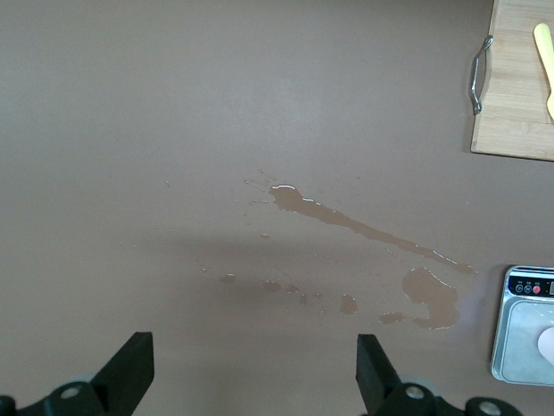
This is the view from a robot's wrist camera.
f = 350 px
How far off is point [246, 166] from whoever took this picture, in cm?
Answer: Around 55.9 centimeters
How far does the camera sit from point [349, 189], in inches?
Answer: Around 22.2 inches
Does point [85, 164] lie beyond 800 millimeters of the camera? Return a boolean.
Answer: False
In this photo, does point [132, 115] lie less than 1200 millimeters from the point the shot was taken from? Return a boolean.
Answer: True
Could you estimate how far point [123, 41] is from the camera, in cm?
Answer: Around 53.4 centimeters
